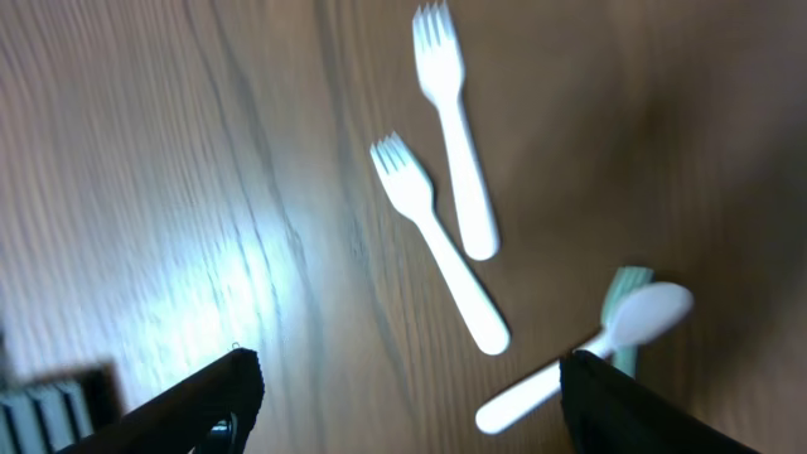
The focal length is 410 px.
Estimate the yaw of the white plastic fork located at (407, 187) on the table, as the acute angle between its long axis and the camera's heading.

approx. 33 degrees

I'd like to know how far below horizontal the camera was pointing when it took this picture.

approx. 86 degrees

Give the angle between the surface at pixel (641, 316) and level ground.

approx. 9 degrees

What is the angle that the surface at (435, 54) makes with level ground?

approx. 1 degree

